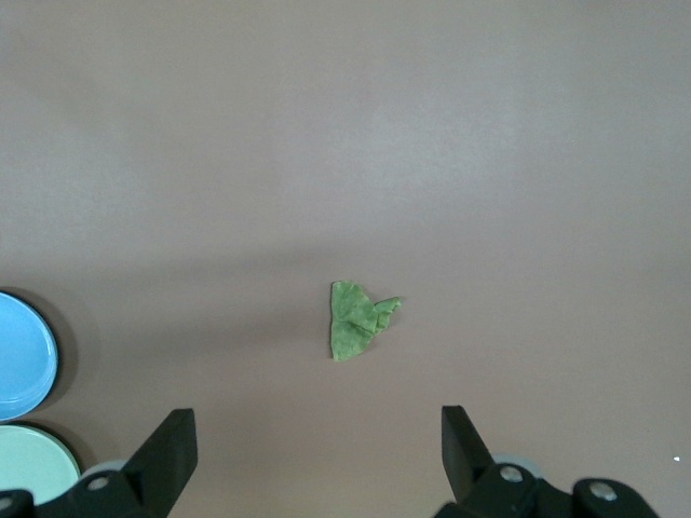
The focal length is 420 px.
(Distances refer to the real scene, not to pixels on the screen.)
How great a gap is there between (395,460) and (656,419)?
40.8 centimetres

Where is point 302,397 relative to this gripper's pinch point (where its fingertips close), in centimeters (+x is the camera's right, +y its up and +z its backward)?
(-5.8, -14.8, -47.0)

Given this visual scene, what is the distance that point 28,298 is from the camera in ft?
2.003

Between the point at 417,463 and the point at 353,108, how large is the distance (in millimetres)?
541

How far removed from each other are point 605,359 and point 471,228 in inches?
11.41

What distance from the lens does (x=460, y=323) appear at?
615 millimetres

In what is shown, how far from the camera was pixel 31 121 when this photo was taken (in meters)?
0.573

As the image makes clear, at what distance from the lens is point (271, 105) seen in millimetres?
569

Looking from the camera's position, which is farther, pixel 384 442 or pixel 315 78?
pixel 384 442

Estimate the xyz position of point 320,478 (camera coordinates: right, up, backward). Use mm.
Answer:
(-44, -344, -655)

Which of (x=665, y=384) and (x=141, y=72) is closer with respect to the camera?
(x=141, y=72)

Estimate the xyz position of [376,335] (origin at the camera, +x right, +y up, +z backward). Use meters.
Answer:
(0.042, -0.110, -0.619)

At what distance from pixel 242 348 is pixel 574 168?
0.543 m

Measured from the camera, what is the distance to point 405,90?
0.565 meters

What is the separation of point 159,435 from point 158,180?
529mm

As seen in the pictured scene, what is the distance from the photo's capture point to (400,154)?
0.579 meters

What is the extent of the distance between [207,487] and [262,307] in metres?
0.311

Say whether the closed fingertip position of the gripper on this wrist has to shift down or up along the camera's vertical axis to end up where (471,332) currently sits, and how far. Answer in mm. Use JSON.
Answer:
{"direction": "down", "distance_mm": 47}

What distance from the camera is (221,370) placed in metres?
0.628

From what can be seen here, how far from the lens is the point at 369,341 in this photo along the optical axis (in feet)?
2.029

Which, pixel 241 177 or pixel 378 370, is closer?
pixel 241 177

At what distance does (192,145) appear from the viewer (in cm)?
57.8

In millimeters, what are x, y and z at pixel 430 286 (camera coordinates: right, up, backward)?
(119, -37, -607)

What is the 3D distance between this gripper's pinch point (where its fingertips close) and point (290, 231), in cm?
44.9

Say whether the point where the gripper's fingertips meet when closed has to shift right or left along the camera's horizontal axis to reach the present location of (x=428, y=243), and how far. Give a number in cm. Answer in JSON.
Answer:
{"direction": "right", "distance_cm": 12.5}
